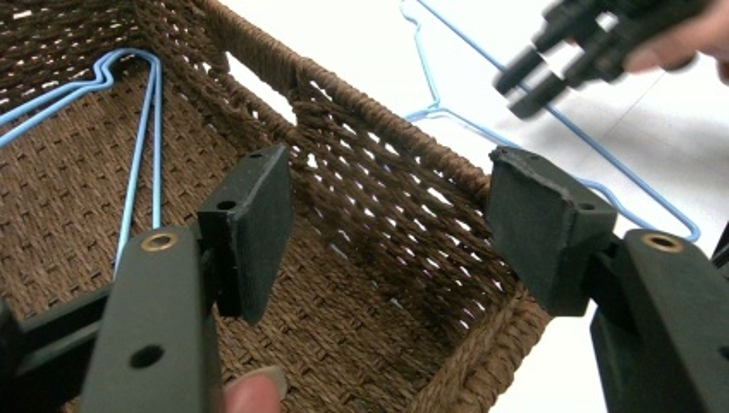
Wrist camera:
In this photo, does the surface at <494, 140> lie less than 60cm from the point the shot was taken from? Reply YES or NO. YES
From where this photo was taken, how far away is the surface at <86, 283>? (Unit: centimetres) Roughly is fine. Around 22cm.
In the actual world, the surface at <62, 377> is how far from the surface at <465, 320>? (Unit: centimetres) Roughly is fine. It comes to 16cm.
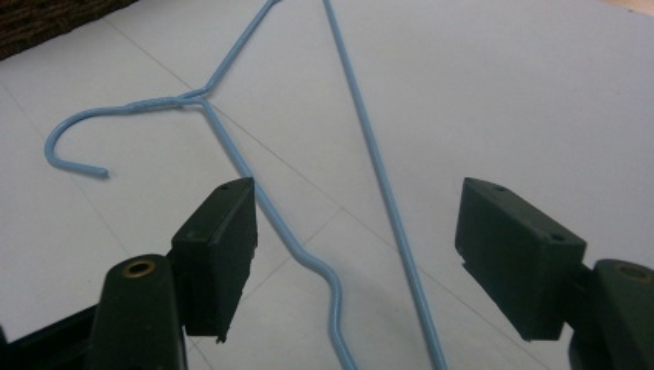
In this photo, does the surface at <162, 211> lie less than 12cm from the point the shot was taken from? Reply YES or NO. NO
From where this photo was taken, how far away is the surface at <503, 179>? (Unit: centimetres) Roughly is fine. Around 18cm.
In the actual world, the surface at <630, 158> is how far from the surface at <363, 121>? (Unit: centimetres) Roughly is fine. It comes to 15cm.
